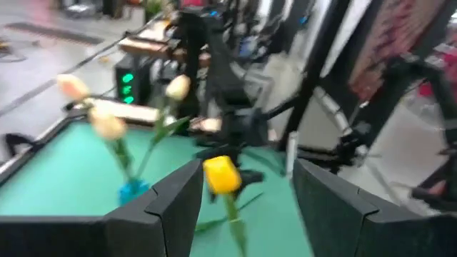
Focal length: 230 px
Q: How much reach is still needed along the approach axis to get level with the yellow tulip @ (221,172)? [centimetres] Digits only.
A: 13.9
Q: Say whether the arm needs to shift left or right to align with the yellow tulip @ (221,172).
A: left
